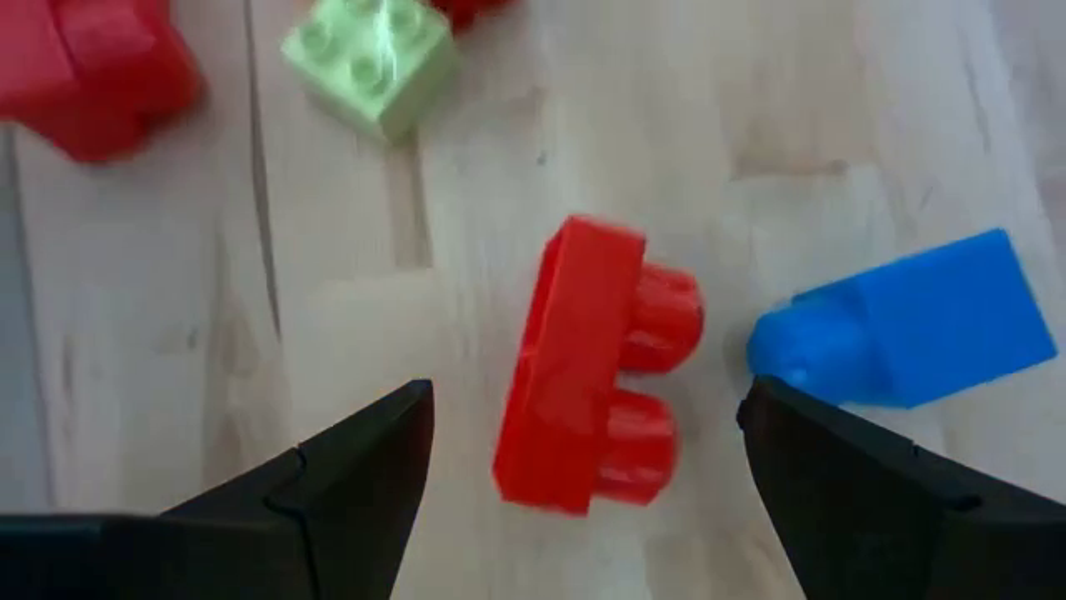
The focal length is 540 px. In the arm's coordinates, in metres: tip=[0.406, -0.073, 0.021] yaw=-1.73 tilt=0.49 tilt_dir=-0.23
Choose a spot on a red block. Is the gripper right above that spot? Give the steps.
Red block: pixel (592, 369)
Spot straight below the gripper: (584, 398)
Offset right in the picture ≈ 0.002 m
Offset up in the picture ≈ 0.006 m
Picture right, in the arm's axes = (cos(yaw), sin(yaw)) = (cos(-1.73), sin(-1.73)) = (-0.159, -0.987)
Picture up, in the arm's axes = (-sin(yaw), cos(yaw)) = (0.987, -0.159)
Move = offset right × picture right + offset up × picture up = 0.002 × (-0.159, -0.987) + 0.006 × (0.987, -0.159) = (0.006, -0.003) m
Target = tip + move = (0.406, -0.073) + (0.006, -0.003) = (0.412, -0.076) m
Length of the move = √(0.006² + (-0.003)²) = 0.007 m
Lined up (within 0.02 m)? 0.007 < 0.02, so yes
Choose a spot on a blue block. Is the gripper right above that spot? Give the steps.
Blue block: pixel (908, 315)
Spot straight below the gripper: (584, 398)
Offset right in the picture ≈ 0.073 m
Offset up in the picture ≈ 0.018 m
Picture right, in the arm's axes = (cos(yaw), sin(yaw)) = (cos(-1.73), sin(-1.73)) = (-0.159, -0.987)
Picture up, in the arm's axes = (-sin(yaw), cos(yaw)) = (0.987, -0.159)
Move = offset right × picture right + offset up × picture up = 0.073 × (-0.159, -0.987) + 0.018 × (0.987, -0.159) = (0.006, -0.075) m
Target = tip + move = (0.406, -0.073) + (0.006, -0.075) = (0.412, -0.148) m
Length of the move = √(0.006² + (-0.075)²) = 0.075 m
Lined up (within 0.02 m)? 0.075 ≥ 0.02, so no
